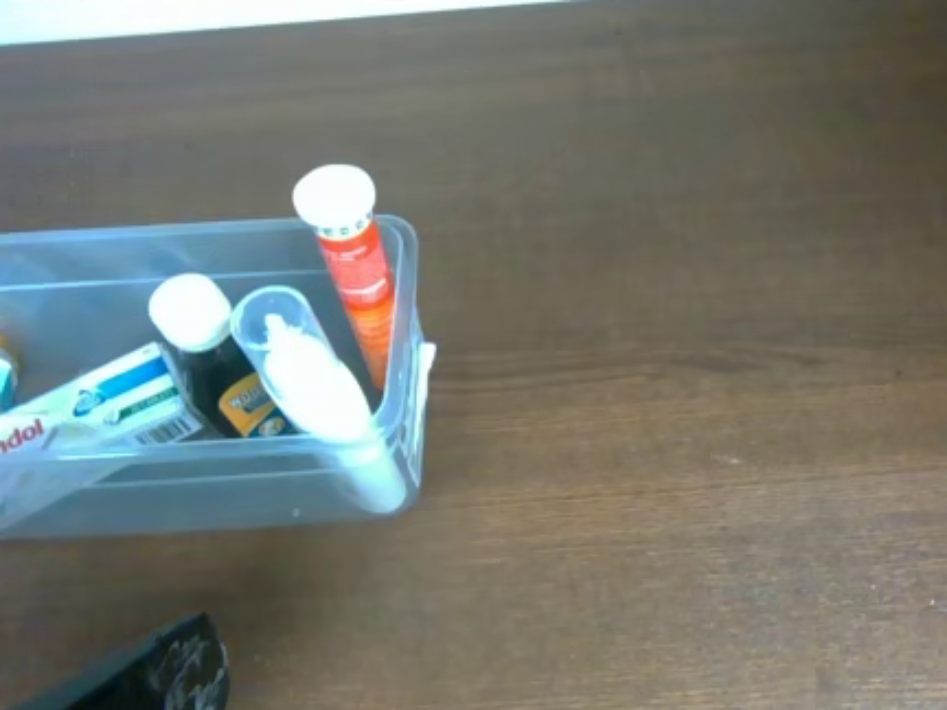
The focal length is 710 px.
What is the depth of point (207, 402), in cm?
35.4
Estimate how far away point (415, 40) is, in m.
0.630
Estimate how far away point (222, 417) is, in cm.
35.7
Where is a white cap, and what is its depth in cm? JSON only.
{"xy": [187, 299], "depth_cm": 31.4}
